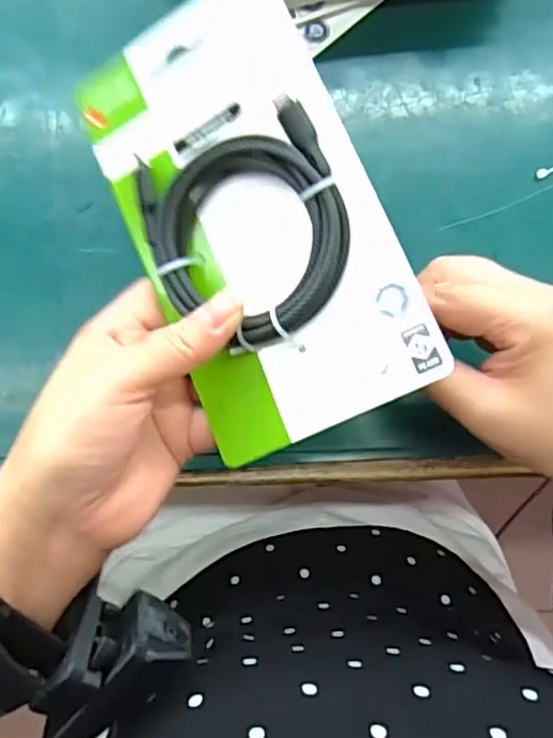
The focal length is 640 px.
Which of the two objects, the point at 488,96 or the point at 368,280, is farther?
the point at 488,96

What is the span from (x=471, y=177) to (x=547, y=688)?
0.851ft

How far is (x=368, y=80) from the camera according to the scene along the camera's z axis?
14.66 inches

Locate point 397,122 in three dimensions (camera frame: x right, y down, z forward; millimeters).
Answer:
(70, -143, 371)

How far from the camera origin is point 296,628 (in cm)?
34.0

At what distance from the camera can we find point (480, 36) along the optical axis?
37.7 centimetres

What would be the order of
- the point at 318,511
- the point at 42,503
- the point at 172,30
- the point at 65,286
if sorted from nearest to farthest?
the point at 42,503
the point at 172,30
the point at 65,286
the point at 318,511

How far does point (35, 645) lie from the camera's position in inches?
9.57

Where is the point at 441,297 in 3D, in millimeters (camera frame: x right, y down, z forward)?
(70, -30, 273)

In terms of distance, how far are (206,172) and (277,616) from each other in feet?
0.78

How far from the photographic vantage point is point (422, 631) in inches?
13.33

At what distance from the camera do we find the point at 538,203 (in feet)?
1.20

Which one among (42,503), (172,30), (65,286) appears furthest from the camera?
(65,286)

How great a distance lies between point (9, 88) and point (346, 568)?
1.177ft

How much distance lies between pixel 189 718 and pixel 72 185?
0.913 feet

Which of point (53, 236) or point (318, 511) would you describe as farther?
point (318, 511)

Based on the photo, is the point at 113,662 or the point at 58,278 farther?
the point at 58,278

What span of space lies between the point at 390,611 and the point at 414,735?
120mm

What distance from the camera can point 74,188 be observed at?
0.36m

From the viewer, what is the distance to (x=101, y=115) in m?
0.28

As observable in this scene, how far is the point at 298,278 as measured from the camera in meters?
0.24

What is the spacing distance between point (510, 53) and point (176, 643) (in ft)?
1.19

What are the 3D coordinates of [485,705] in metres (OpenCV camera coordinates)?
(0.082, 0.133, 0.260)
